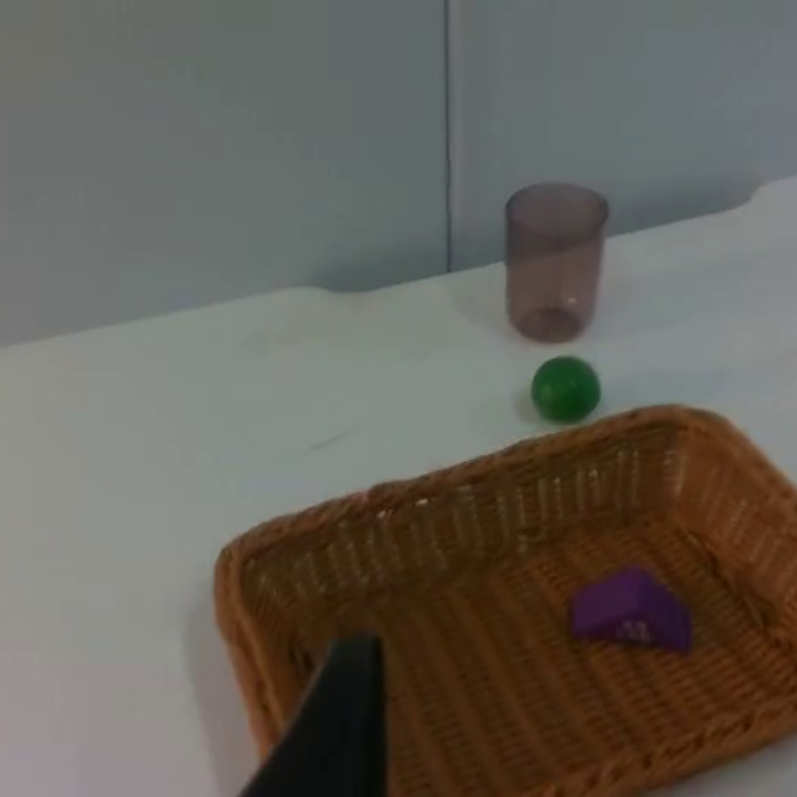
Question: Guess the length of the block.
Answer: Approx. 6.0 centimeters

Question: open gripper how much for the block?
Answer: Approx. 3.8 centimeters

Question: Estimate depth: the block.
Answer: Approx. 51.8 centimeters

